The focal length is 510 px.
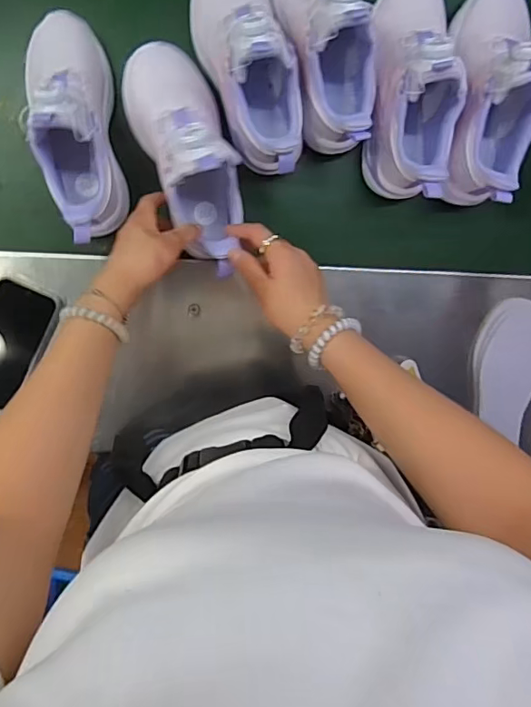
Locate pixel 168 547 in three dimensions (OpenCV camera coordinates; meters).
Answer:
(-0.045, 0.087, 0.237)

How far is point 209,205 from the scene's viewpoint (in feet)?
1.79

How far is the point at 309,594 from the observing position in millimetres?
210

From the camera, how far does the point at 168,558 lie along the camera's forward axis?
0.23 meters

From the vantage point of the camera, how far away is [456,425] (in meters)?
0.40

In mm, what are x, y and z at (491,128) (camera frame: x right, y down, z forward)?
(256, -258, 577)

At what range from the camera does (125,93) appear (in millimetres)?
492

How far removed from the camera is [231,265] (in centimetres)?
50.6

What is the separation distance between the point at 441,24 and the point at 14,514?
59.0cm

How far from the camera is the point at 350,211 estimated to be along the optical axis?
0.61m

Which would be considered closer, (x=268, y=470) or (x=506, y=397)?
(x=268, y=470)

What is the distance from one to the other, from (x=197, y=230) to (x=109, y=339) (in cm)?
15.4

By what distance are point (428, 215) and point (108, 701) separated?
576 mm

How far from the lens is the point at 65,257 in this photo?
1.823 feet

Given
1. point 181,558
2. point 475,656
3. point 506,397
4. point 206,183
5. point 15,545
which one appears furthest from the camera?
point 506,397

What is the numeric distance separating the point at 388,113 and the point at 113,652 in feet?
1.68

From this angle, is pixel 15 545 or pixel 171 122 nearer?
pixel 15 545

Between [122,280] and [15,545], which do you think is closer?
[15,545]

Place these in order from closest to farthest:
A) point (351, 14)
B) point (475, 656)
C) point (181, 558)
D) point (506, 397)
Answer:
point (475, 656), point (181, 558), point (351, 14), point (506, 397)

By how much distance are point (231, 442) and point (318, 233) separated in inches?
12.34

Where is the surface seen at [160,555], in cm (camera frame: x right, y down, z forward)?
(-4.7, 8.9, 23.1)

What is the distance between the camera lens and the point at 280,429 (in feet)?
1.41

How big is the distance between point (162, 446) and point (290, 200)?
12.69 inches
